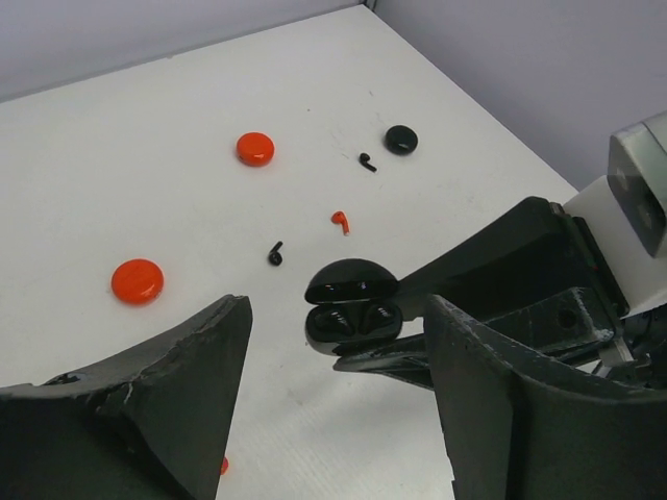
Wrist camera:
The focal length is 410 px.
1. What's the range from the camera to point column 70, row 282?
41.2 centimeters
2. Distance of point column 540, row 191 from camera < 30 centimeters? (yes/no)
no
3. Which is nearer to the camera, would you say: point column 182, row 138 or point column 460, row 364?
point column 460, row 364
